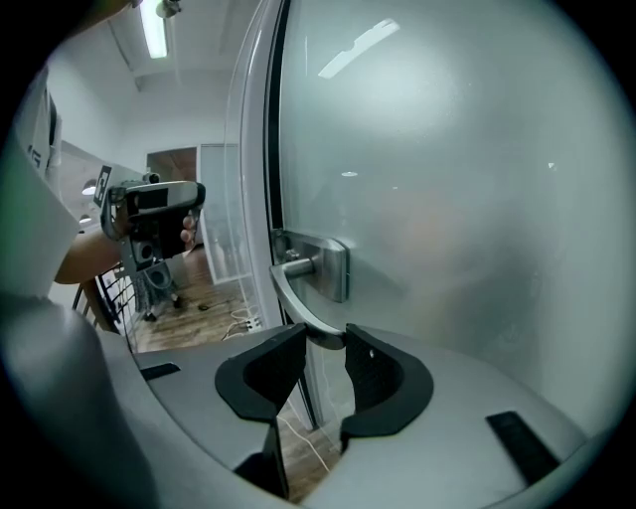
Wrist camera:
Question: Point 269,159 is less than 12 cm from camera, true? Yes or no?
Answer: No

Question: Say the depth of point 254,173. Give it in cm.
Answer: 22.1 cm

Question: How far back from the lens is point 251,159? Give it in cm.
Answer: 21.4 cm

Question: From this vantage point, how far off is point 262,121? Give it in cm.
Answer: 20.1 cm

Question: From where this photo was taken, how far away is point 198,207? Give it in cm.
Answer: 15.6 cm

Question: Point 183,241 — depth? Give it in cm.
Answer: 16.2 cm

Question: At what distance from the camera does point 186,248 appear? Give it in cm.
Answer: 16.9 cm

